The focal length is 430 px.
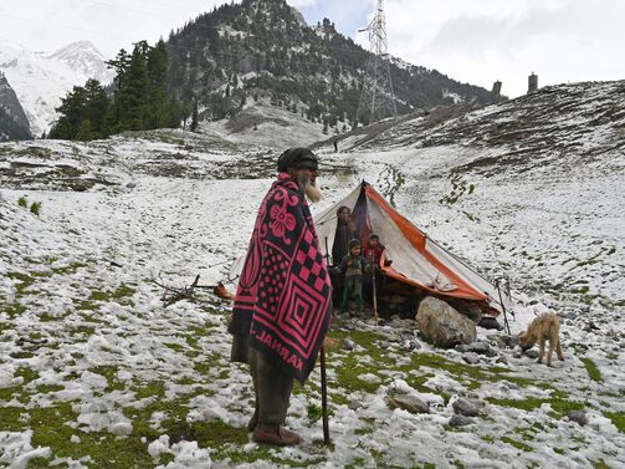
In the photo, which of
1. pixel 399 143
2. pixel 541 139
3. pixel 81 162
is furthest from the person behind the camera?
pixel 399 143

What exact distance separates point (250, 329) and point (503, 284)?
34.2 feet

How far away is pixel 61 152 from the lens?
97.2 ft

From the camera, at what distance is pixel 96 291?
25.3 ft

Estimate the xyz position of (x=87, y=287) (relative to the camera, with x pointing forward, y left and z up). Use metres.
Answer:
(7.77, 4.07, -0.97)

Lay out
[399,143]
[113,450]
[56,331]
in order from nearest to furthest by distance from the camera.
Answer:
[113,450]
[56,331]
[399,143]

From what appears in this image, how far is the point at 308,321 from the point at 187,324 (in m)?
4.18

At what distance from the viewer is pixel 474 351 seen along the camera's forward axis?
7.34 meters

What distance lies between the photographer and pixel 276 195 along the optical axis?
12.3ft

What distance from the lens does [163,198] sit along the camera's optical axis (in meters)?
24.5

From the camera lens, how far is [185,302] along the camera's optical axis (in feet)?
27.5

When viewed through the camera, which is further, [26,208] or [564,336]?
[26,208]

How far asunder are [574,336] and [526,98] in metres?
47.7

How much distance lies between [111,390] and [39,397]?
2.06 feet

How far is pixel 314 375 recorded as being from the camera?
223 inches

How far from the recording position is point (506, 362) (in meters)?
6.98

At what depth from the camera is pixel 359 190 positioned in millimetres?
11287

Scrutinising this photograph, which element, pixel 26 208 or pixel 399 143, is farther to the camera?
pixel 399 143

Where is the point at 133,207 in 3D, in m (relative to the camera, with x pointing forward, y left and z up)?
(20.19, 8.39, 1.28)

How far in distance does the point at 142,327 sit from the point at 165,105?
72526 mm

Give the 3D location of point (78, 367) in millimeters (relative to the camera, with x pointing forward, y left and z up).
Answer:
(4728, 2571, -1462)

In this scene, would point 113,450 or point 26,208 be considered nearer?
point 113,450

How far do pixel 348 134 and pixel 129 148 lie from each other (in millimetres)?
41003
